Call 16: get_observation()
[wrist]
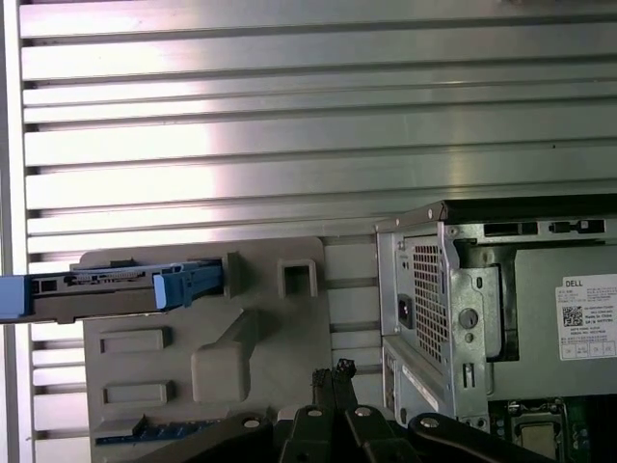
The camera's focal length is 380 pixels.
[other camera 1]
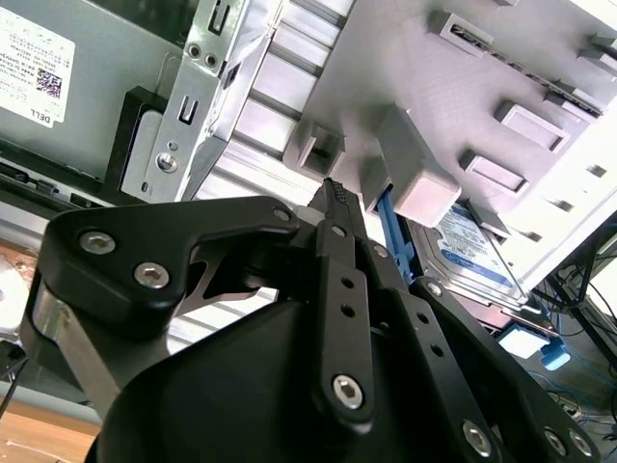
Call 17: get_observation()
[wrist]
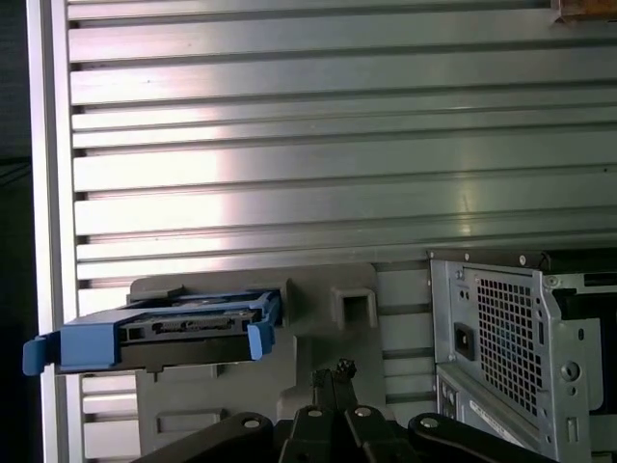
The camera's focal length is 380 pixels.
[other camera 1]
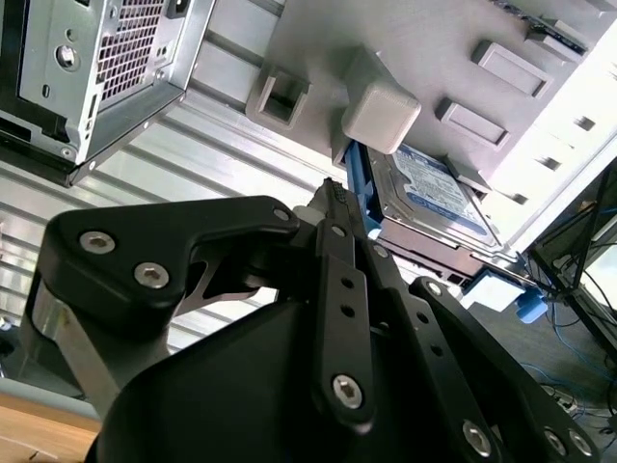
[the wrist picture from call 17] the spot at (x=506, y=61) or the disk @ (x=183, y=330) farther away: the spot at (x=506, y=61)
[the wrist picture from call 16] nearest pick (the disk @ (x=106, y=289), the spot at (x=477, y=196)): the disk @ (x=106, y=289)
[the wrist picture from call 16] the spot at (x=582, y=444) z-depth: 33.0 centimetres
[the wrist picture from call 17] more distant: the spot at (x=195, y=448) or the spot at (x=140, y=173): the spot at (x=140, y=173)
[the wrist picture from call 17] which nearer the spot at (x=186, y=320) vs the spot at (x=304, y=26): the spot at (x=186, y=320)
